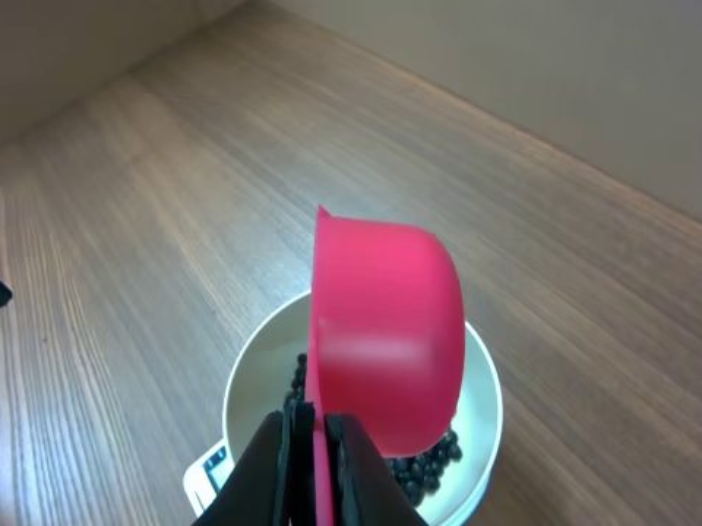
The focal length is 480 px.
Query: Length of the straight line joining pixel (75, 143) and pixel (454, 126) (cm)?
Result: 57.1 centimetres
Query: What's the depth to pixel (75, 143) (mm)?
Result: 708 millimetres
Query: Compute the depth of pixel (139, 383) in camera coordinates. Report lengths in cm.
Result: 43.8 centimetres
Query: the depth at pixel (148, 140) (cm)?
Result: 66.9 centimetres
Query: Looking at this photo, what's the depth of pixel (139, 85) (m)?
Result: 0.770 metres
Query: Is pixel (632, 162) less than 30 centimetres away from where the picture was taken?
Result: no
